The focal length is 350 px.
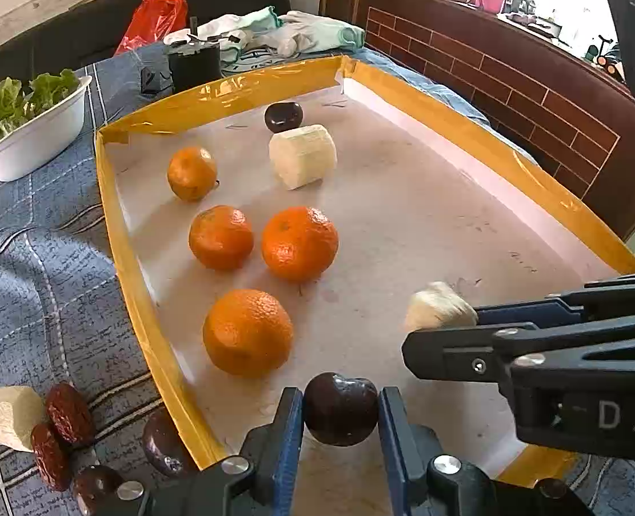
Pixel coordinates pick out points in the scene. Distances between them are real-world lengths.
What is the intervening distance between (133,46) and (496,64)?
1008mm

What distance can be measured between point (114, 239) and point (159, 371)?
0.254 feet

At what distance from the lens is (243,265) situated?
0.185 metres

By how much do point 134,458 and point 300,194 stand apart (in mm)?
178

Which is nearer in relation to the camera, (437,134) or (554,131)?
(437,134)

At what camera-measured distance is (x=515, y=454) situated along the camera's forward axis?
0.119 metres

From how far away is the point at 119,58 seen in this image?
0.446 meters

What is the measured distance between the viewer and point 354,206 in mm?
218

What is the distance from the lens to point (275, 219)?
17.0 centimetres

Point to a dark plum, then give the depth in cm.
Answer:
(341,416), 10.6 cm

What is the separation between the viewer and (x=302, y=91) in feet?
1.007

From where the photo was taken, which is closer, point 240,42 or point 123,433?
point 123,433

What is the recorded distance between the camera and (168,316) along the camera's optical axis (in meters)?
0.163

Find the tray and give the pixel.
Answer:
(124,240)

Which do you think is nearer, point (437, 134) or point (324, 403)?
point (324, 403)

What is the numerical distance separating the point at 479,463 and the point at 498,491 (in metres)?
0.074

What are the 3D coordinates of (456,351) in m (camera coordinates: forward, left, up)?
(0.105, -0.045, -0.029)

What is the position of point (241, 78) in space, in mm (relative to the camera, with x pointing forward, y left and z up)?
(270, 66, 156)

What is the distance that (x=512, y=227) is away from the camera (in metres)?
0.211
